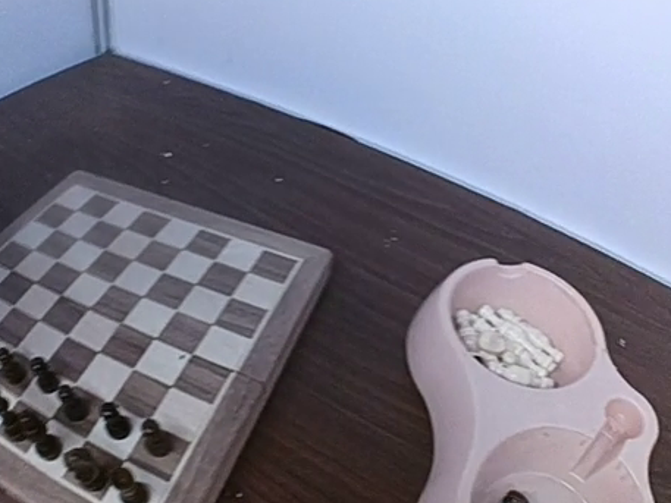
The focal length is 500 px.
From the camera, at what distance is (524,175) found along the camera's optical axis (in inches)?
21.85

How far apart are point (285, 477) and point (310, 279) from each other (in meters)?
0.16

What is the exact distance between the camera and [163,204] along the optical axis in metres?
0.44

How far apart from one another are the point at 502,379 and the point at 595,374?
77 millimetres

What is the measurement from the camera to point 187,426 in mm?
285

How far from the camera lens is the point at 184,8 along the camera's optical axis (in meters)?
0.69

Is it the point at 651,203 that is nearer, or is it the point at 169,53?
the point at 651,203

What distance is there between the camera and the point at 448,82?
54.9cm

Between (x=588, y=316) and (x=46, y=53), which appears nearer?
(x=588, y=316)

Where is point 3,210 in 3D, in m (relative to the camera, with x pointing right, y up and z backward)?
(-0.352, 0.046, -0.447)

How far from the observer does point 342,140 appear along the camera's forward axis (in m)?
0.62

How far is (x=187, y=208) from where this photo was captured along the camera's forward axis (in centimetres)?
44.1

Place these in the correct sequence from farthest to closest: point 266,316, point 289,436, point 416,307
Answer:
point 416,307
point 266,316
point 289,436

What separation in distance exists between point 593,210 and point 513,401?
0.33 metres

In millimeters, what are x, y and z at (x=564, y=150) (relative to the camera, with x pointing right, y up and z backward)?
(257, 116, -513)

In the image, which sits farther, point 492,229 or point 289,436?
point 492,229

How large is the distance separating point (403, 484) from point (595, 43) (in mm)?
453

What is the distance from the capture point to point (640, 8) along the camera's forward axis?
389mm

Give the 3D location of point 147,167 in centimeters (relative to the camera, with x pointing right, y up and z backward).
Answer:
(-21.0, 9.4, -52.5)

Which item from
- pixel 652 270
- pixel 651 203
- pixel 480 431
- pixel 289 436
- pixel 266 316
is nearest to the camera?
pixel 480 431

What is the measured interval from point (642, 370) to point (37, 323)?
1.675 feet

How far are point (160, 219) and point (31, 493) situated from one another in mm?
257

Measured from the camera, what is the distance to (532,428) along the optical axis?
281 mm
